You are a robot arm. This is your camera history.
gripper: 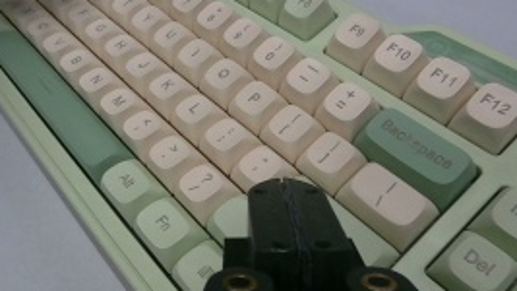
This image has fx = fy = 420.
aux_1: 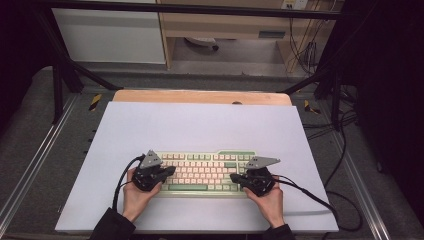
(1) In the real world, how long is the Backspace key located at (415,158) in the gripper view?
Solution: roughly 0.04 m
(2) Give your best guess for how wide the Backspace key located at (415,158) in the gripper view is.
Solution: roughly 0.02 m
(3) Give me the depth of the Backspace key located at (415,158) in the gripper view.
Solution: roughly 0.13 m
